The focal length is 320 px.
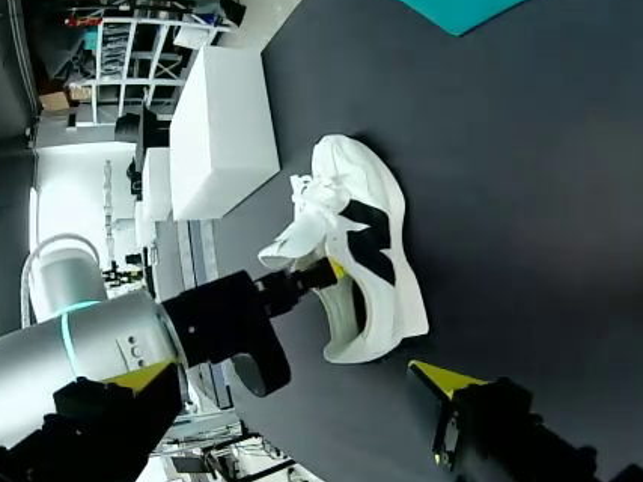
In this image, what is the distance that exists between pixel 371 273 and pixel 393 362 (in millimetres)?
151

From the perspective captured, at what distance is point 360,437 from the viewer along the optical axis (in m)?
0.458

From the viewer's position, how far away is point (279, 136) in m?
0.596

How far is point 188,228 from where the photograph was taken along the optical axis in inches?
50.90

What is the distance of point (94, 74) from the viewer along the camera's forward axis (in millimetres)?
2722

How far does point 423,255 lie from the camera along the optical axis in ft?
1.172

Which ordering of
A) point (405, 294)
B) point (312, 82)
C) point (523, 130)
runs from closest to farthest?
point (523, 130), point (405, 294), point (312, 82)

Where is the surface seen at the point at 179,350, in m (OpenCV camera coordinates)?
(-0.109, 0.085, 0.217)

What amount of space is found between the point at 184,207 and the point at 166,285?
4.796ft

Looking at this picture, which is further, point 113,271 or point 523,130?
point 113,271

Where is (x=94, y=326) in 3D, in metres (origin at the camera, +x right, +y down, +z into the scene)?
(-0.160, 0.060, 0.175)

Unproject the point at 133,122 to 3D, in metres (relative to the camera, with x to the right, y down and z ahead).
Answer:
(-2.705, -1.771, 3.799)

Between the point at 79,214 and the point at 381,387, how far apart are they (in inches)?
194.66

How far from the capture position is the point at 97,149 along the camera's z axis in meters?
3.915

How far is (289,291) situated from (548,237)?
0.820 ft

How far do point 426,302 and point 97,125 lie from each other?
5.357 meters

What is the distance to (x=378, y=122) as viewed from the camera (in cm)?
39.4

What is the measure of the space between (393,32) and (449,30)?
99 millimetres

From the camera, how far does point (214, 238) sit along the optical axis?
970mm

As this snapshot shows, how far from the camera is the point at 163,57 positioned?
10.983ft

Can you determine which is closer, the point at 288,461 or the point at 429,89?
the point at 429,89

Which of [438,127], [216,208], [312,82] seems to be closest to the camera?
[438,127]
